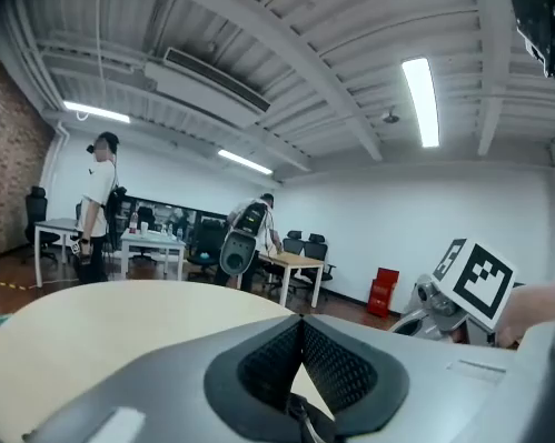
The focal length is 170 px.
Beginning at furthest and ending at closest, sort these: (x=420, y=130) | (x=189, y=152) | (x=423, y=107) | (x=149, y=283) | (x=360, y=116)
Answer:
(x=189, y=152)
(x=360, y=116)
(x=420, y=130)
(x=423, y=107)
(x=149, y=283)

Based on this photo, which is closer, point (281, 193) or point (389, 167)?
point (389, 167)

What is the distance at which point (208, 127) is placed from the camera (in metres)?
3.211

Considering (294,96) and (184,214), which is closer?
(294,96)

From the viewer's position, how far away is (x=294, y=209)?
13.706 ft

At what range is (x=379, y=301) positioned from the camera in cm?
214.5

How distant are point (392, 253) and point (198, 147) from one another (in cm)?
454.4

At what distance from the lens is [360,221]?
2852mm

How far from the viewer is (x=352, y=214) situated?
9.880 feet

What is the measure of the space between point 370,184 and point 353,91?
65.68 inches

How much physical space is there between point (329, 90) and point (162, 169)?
3754 mm

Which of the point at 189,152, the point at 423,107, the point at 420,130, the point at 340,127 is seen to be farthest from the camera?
the point at 189,152

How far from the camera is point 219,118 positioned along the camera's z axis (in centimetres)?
245.2

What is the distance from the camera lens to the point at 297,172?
415.4cm

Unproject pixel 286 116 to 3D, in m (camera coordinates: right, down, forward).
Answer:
(0.104, -1.737, 2.532)

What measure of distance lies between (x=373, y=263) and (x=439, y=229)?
4.092 feet

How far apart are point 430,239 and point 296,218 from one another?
287.1 centimetres

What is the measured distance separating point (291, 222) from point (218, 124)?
2.635 m

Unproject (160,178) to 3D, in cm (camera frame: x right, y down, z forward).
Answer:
(-269.2, -101.3, 351.9)

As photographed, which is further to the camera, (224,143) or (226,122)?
(224,143)

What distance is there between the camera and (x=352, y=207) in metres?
3.033

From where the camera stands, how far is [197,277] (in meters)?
2.806

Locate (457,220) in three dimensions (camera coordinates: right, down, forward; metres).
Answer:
(2.612, -0.072, 1.633)
